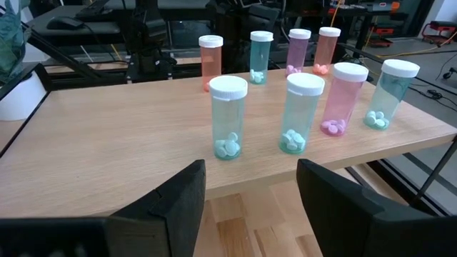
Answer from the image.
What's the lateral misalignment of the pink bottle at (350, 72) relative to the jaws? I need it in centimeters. 8.2 centimeters right
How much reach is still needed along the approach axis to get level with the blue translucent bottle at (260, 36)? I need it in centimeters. 19.7 centimeters
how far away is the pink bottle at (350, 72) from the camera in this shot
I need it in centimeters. 18.3 centimeters
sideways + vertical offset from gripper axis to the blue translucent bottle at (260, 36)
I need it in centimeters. 2.2 centimeters right and 6.1 centimeters up
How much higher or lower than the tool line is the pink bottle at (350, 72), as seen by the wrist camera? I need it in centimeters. 3.3 centimeters up
